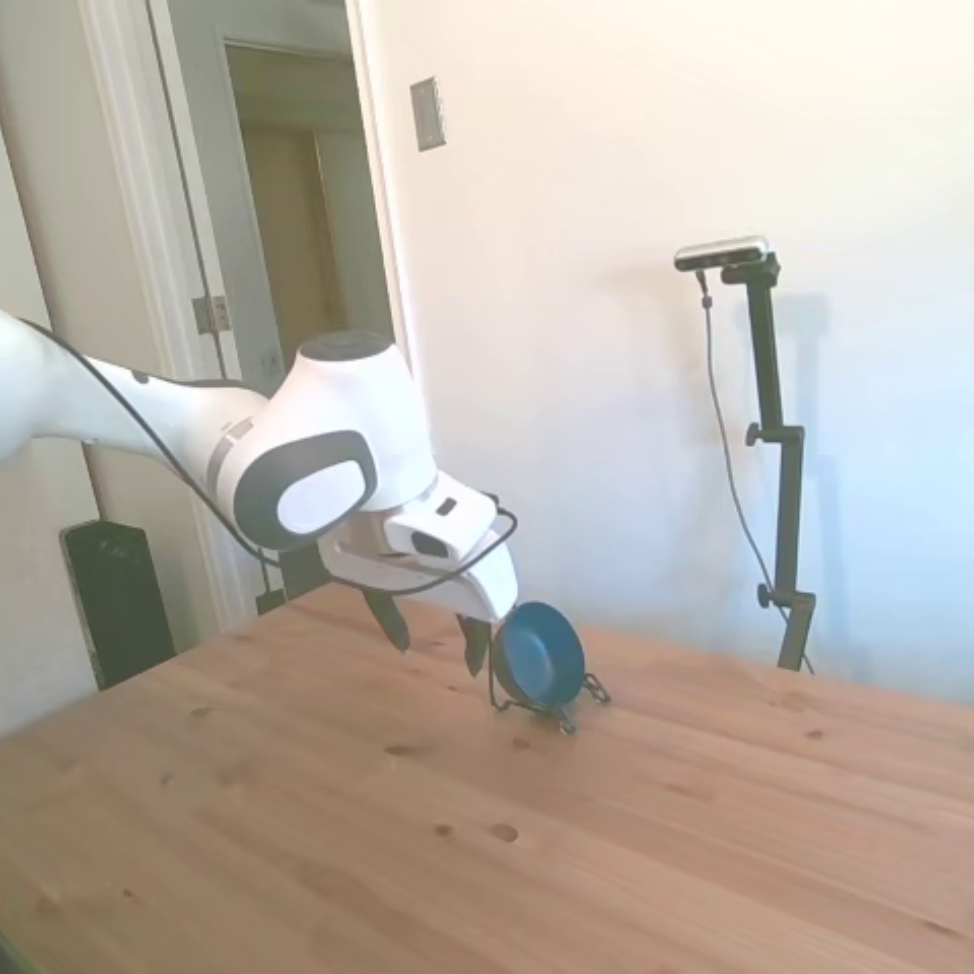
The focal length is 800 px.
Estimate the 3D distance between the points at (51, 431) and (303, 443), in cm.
17.2
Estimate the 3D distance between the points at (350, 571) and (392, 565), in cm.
6.2
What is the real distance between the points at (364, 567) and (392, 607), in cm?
6.6
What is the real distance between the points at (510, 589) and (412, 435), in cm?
16.0
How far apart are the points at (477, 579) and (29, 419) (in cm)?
34.1
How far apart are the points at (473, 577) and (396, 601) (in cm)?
16.2
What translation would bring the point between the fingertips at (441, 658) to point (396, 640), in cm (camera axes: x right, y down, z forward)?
-4.5, -1.8, 0.3
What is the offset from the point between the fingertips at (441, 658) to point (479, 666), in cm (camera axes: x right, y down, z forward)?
3.8, 0.1, -3.1
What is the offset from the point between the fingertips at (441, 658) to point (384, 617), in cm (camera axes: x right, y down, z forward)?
-5.5, -4.2, -1.0
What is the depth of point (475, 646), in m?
0.742
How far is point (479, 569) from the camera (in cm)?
64.9
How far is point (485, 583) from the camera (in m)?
0.654
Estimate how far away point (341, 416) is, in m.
0.585
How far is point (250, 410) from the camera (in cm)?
61.0
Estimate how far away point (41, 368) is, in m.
0.471
